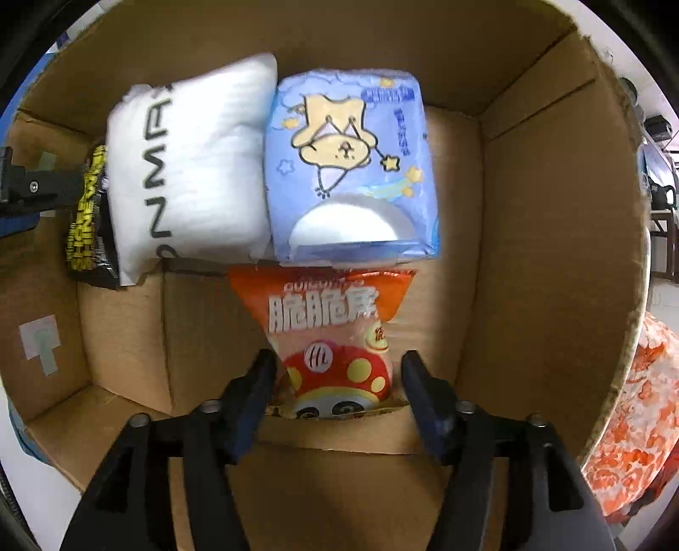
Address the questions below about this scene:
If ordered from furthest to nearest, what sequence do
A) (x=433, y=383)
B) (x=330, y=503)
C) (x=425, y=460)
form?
(x=425, y=460), (x=330, y=503), (x=433, y=383)

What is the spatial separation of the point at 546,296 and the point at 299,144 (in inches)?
5.21

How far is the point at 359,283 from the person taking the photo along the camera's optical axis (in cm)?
12.2

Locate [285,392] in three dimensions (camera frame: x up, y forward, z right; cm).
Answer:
(-4.7, 11.2, -2.3)

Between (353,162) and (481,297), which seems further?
(481,297)

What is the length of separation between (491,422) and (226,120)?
15.5 centimetres

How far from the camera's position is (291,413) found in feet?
0.360

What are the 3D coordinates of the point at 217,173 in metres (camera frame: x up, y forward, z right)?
(0.052, 0.099, -0.052)

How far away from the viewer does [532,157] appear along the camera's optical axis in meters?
0.094

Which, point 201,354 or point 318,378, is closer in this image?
point 318,378

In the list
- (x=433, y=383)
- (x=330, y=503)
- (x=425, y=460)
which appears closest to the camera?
(x=433, y=383)

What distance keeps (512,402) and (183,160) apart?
0.657ft

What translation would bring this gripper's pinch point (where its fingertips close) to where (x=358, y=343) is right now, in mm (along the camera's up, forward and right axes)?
(13, -15, 9)

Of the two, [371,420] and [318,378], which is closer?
[318,378]

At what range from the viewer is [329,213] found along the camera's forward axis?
110 mm

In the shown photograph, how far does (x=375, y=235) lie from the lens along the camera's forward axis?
0.369 ft

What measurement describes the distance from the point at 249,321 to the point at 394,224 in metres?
0.109

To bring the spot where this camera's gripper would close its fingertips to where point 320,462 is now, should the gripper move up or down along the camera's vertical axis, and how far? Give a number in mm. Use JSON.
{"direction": "down", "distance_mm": 93}

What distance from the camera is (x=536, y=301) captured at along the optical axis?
0.324 ft

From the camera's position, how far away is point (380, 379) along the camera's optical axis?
0.115 metres

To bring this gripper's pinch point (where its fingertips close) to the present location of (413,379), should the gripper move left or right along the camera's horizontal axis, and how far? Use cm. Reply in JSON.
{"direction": "right", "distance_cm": 3.0}

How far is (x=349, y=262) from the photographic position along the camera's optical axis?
0.383 feet

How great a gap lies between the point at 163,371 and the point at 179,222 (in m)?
0.132

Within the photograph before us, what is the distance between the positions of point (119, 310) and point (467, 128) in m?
0.295

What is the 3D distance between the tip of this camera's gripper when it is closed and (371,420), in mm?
72

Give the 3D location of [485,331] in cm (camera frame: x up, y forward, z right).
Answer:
(-2.6, 14.2, 9.4)

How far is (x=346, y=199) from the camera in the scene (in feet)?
0.357
